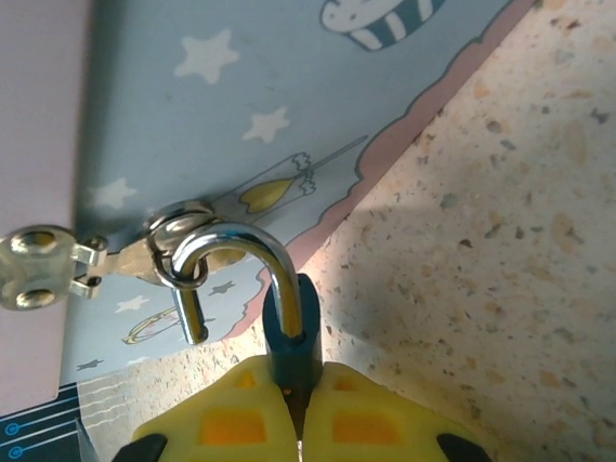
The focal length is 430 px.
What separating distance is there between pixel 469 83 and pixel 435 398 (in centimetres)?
6.0

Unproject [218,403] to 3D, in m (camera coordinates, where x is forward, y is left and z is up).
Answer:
(0.073, 0.016, -0.030)

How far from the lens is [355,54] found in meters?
0.06

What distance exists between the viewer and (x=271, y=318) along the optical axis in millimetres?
82

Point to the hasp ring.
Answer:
[168, 251]

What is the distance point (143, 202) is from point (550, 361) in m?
0.07

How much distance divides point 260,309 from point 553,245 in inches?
3.36

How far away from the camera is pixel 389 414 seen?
7.0 centimetres

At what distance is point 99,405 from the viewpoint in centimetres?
45.7

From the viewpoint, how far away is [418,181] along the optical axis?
82 mm

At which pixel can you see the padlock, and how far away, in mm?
(293, 335), 77 mm

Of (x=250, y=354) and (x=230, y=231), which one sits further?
(x=250, y=354)

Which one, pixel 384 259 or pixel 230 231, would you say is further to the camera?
pixel 384 259

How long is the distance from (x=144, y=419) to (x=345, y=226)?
0.853 feet

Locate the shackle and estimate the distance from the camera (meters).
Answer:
(239, 242), 0.068 meters

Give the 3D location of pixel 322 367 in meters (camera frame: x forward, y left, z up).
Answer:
(0.085, -0.003, -0.027)

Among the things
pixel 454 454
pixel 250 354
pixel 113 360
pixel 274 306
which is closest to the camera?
pixel 454 454

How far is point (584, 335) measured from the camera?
6.2 centimetres

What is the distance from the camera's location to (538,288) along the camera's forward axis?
0.219ft

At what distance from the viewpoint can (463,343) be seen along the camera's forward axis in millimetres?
78
